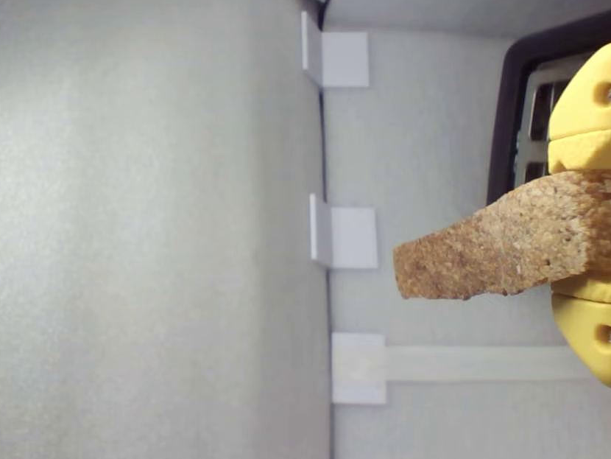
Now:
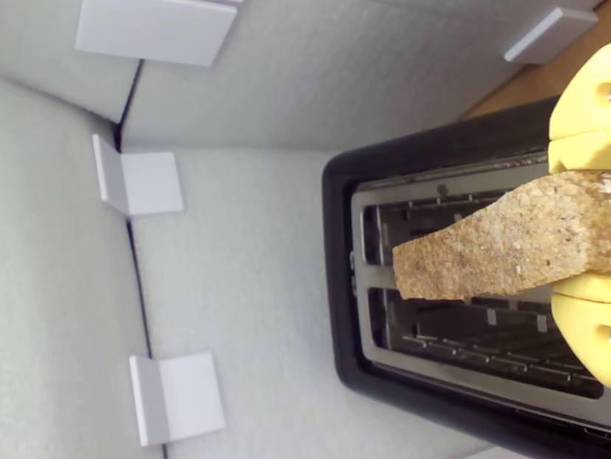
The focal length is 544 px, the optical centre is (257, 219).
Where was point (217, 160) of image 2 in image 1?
[406, 42]
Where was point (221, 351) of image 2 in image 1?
[384, 207]
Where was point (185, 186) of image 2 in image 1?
[373, 65]
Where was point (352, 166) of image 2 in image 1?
[534, 47]
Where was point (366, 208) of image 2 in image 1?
[541, 87]
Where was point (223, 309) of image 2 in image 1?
[391, 174]
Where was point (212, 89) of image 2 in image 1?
out of view
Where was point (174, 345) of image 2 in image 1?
[345, 198]
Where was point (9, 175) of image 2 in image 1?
[239, 39]
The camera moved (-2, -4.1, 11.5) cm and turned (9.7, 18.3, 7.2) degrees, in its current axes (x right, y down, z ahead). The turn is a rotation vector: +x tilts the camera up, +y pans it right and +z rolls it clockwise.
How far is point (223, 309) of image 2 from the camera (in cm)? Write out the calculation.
Match in image 1: (391, 174)
Lens distortion: small
Without the rotation = (391, 174) rotated by (-9.7, -18.3, -7.2) degrees = (214, 262)
Disparity in y = 262 − 309 = -47 px
Pixels from centre = 262 − 219 = 43 px
Depth = (focal length × move down − pixels from centre × move ahead) / disparity = (544 × (-4.1) − 43 × 11.5) / (-47) = (-2230.4 − 494.5) / (-47) = -2724.9 / (-47) = 58.0 cm
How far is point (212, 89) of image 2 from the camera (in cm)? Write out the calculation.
Match in image 1: out of view, so can't triangulate
Depth by eye ≈ 57.2 cm
